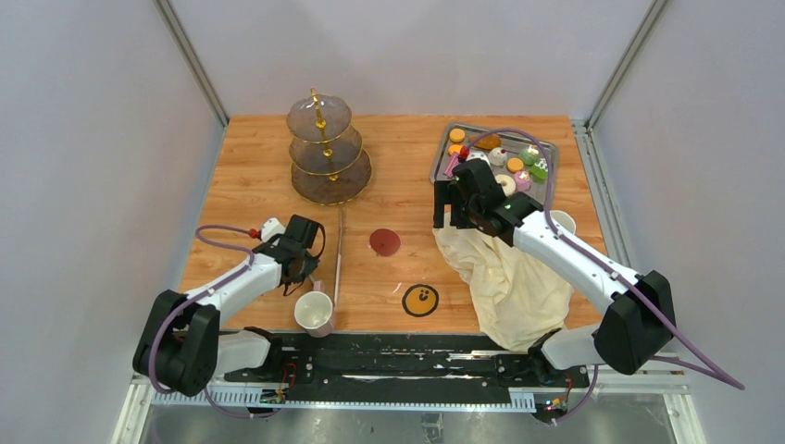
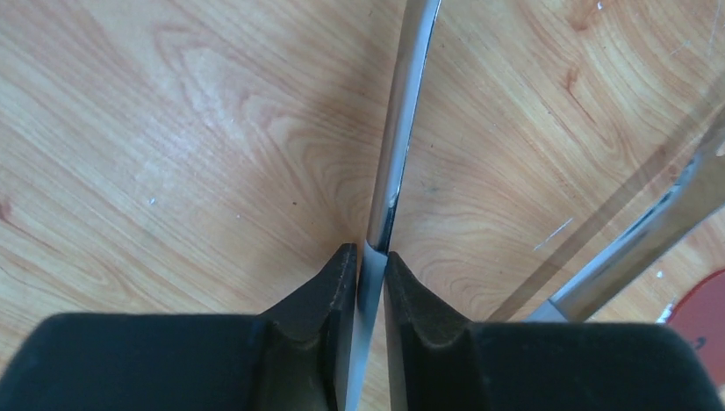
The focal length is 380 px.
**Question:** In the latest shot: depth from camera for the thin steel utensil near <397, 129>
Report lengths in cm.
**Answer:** Approx. 14 cm.

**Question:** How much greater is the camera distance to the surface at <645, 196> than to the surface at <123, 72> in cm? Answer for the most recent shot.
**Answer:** Approx. 5 cm.

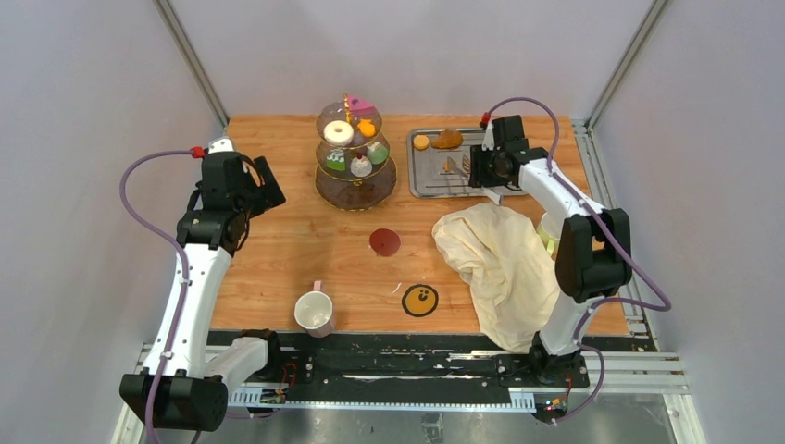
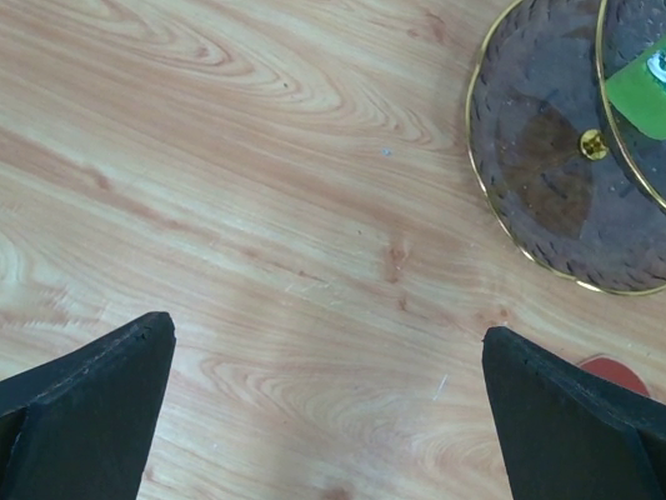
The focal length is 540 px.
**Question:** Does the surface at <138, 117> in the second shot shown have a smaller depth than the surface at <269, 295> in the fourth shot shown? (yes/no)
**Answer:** Yes.

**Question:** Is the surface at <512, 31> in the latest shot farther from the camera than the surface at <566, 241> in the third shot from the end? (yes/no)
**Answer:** Yes.

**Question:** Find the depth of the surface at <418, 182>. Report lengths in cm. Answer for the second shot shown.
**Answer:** Approx. 15 cm.

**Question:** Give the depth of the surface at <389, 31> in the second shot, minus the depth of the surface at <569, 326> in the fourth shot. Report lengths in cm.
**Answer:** -28 cm.

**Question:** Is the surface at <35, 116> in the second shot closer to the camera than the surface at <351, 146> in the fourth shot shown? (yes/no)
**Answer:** Yes.

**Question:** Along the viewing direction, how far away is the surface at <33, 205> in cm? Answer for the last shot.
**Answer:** Approx. 36 cm.

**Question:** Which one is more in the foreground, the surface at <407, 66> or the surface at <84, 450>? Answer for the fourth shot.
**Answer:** The surface at <84, 450>.

